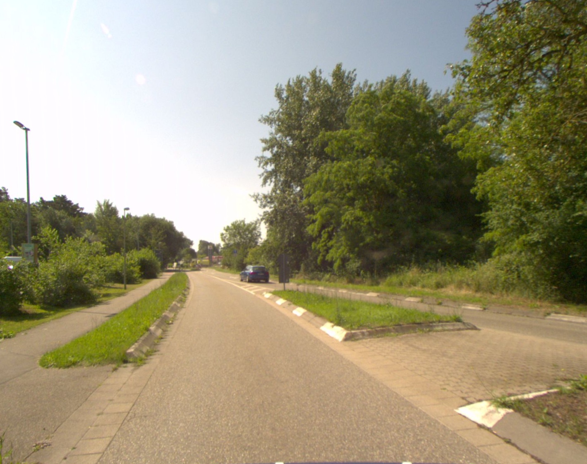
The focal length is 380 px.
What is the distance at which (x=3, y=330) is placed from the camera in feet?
37.3

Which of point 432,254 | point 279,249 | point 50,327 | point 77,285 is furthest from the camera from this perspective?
point 279,249

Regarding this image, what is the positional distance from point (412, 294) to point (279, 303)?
6.84 m

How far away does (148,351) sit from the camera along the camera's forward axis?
282 inches

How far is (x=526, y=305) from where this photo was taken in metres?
12.9

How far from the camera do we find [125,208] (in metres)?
28.0

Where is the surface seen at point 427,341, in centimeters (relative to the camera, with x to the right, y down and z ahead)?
(271, 223, 753)

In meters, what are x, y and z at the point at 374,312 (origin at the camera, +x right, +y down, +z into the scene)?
(2.22, 2.23, 10.26)

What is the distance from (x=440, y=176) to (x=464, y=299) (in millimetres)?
14759

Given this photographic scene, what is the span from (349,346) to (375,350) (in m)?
0.54

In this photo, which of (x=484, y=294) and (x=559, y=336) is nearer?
(x=559, y=336)

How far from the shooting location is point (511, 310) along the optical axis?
1254cm

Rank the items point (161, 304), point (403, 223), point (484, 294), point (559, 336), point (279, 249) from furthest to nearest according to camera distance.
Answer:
point (279, 249), point (403, 223), point (484, 294), point (161, 304), point (559, 336)

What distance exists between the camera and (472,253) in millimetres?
24085

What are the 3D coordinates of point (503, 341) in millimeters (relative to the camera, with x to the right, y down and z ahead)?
(4281, 2262, 7654)

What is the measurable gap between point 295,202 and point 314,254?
5.36 m

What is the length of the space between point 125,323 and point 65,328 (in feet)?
7.42

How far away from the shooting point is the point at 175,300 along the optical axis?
15442 millimetres

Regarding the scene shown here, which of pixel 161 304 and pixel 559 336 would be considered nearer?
pixel 559 336

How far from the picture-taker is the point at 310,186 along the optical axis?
94.2 feet

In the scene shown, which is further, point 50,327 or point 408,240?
point 408,240

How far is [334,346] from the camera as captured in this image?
7464 mm

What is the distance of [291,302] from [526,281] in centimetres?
941
